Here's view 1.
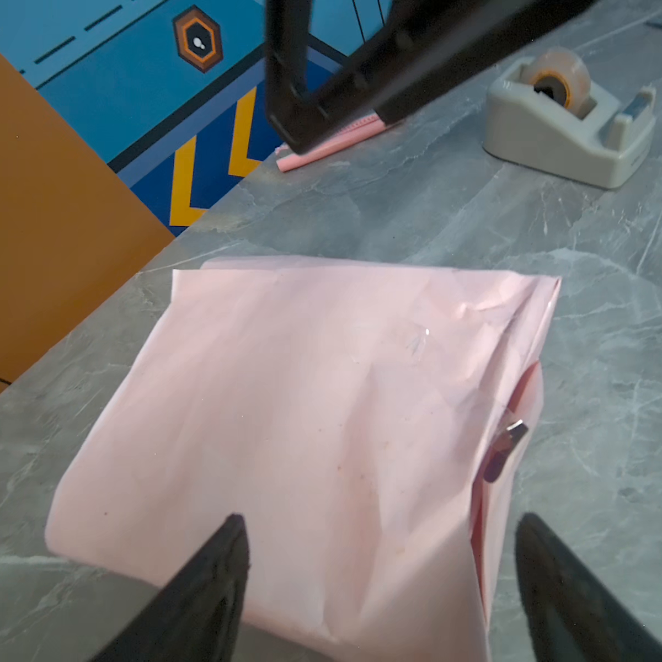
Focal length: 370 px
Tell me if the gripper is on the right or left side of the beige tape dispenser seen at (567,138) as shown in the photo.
Left.
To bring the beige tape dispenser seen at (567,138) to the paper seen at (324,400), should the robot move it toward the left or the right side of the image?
Left.
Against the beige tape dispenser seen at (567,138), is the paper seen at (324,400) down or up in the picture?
Down.
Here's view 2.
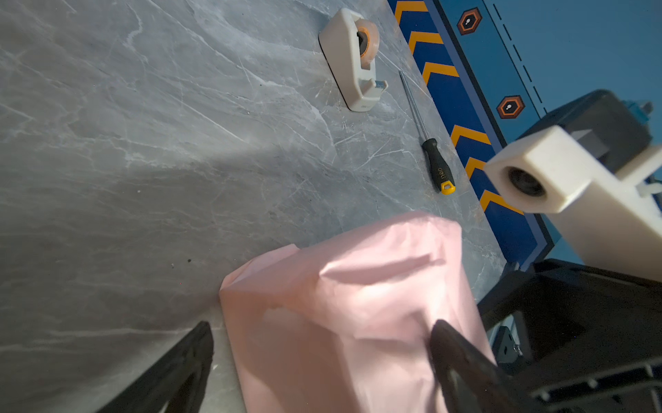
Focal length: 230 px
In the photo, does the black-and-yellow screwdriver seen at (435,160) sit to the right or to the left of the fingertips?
Right.
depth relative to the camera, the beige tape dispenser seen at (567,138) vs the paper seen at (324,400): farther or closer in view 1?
Farther.
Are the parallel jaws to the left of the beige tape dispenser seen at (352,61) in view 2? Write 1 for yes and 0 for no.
1
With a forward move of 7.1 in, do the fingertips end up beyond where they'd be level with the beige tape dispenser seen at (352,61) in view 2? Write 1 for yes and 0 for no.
0
